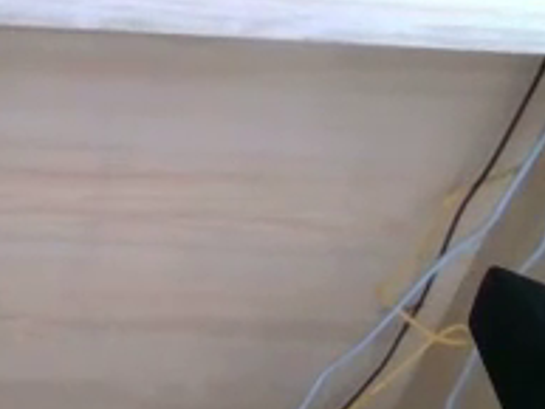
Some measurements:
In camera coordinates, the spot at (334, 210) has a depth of 101.1 cm.
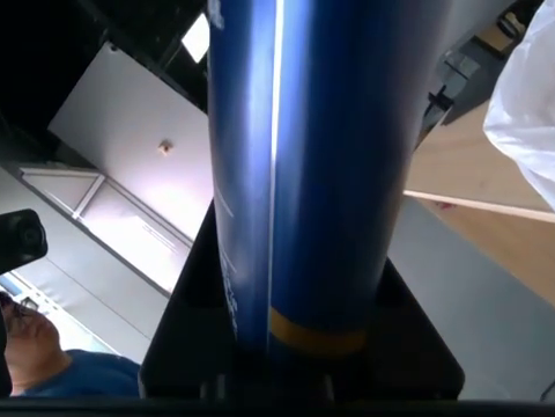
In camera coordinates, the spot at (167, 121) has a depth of 293.4 cm.
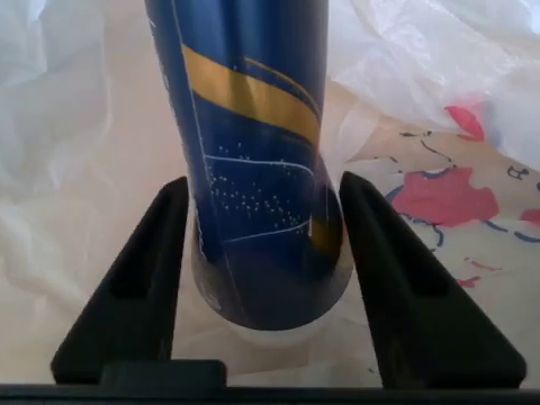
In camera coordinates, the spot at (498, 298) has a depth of 15.2 cm.
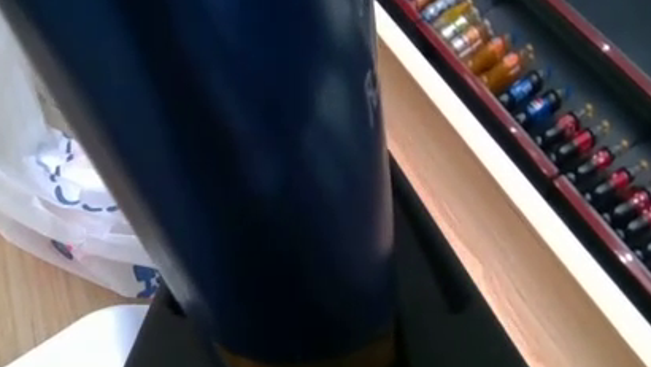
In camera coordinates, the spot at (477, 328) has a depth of 7.8 cm.
